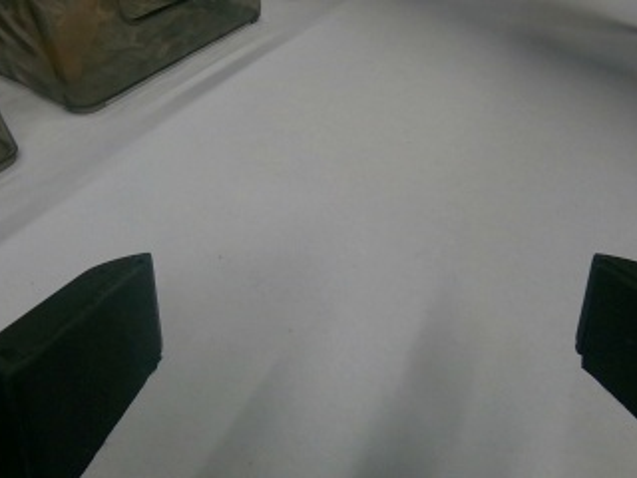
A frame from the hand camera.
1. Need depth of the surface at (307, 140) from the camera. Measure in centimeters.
21.4 centimeters
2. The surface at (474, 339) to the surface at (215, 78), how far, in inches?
7.4 inches
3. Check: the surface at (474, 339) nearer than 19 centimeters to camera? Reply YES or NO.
YES
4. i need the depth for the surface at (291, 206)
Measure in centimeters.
18.3 centimeters
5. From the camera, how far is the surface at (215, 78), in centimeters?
23.9 centimeters
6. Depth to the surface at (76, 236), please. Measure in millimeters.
161 millimeters
